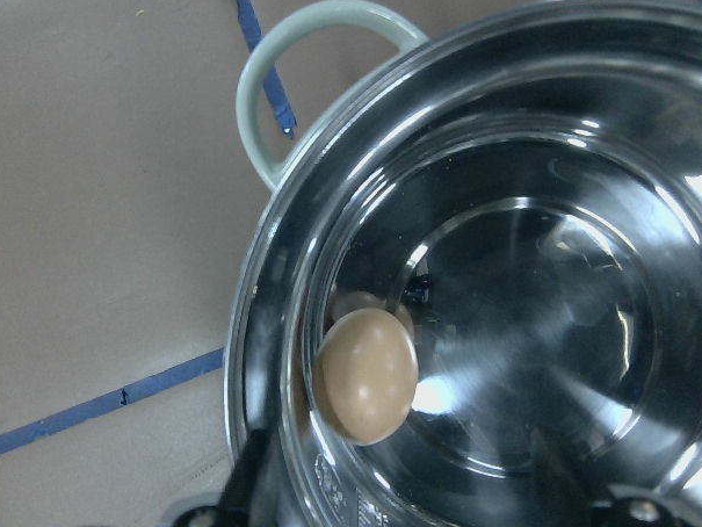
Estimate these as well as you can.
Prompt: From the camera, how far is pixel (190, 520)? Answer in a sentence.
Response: That's 0.113 m.

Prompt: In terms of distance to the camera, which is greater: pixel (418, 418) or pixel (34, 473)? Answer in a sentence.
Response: Pixel (34, 473) is farther.

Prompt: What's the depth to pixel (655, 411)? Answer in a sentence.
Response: I'd say 0.252 m.

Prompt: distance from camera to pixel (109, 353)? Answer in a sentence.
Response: It's roughly 0.299 m from the lens.

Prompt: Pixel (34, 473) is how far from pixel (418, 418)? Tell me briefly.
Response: ~0.217 m

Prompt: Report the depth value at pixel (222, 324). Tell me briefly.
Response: 0.298 m, roughly.

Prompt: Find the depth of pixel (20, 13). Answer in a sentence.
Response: I'd say 0.295 m.

